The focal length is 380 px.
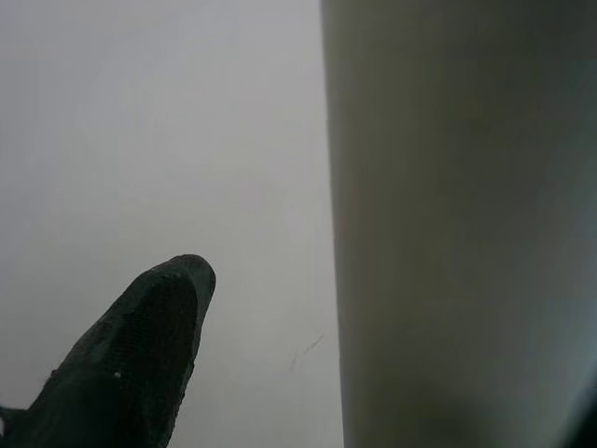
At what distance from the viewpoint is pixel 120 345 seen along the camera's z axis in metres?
0.07

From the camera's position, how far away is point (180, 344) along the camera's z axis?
79mm
